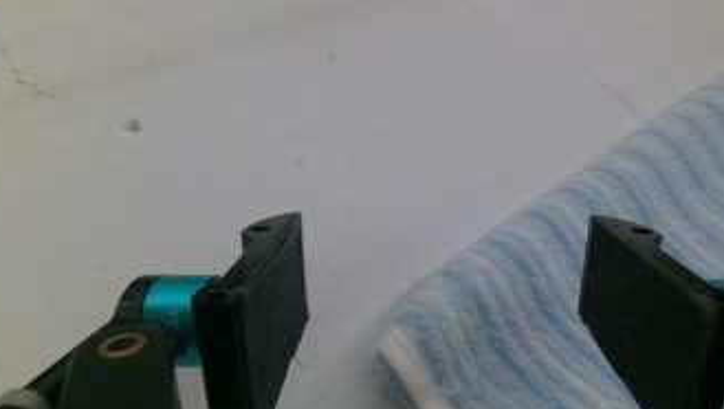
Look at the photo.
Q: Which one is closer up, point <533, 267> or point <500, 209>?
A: Point <533, 267> is closer.
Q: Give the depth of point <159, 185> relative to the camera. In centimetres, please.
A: Close to 15.9 cm.
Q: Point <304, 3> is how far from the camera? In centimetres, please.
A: About 23.3 cm.
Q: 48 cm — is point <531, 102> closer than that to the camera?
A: Yes
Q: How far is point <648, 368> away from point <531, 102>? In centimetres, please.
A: It comes to 15.5 cm.
